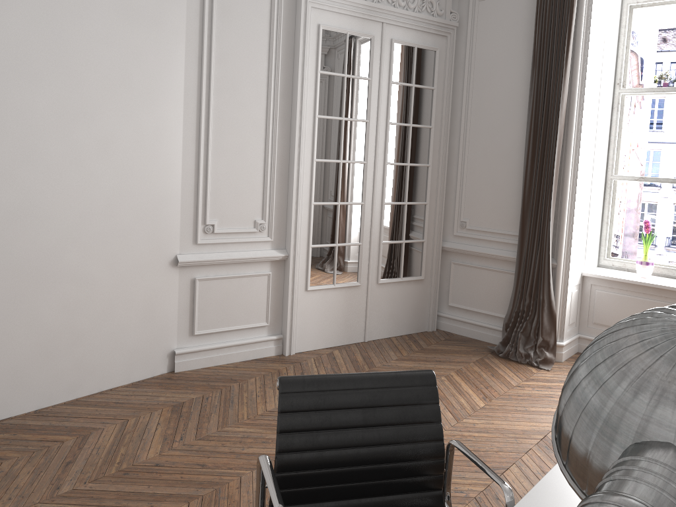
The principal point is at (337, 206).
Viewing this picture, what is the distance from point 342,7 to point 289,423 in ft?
11.6

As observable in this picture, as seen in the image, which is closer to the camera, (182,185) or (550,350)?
(182,185)

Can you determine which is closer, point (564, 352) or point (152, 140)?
point (152, 140)

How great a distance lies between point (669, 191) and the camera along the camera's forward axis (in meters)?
7.26

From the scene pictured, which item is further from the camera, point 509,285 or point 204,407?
point 509,285

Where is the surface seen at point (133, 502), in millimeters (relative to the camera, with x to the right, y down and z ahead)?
(-888, 1289, 2536)

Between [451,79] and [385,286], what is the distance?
74.8 inches

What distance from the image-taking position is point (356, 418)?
1.64 m

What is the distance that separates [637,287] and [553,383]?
113 cm

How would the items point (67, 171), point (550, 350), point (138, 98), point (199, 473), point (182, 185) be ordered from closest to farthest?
1. point (199, 473)
2. point (67, 171)
3. point (138, 98)
4. point (182, 185)
5. point (550, 350)

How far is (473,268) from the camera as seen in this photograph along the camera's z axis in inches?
204

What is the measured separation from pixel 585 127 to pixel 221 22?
9.49 ft

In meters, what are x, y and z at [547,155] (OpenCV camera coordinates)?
(1.66, -0.40, 4.63)

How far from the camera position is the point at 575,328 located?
4.87m

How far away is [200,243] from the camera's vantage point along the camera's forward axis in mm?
4057

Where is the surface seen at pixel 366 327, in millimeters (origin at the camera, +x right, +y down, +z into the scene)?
(241, 1016, 4898)

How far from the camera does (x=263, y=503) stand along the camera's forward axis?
1598mm

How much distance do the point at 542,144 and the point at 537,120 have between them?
0.20 meters

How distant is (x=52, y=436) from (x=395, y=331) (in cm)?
285

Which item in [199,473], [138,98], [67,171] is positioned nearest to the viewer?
[199,473]

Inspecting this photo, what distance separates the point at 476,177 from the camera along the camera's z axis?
5129mm

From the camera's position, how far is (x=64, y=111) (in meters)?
3.32

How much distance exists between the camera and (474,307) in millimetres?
5175
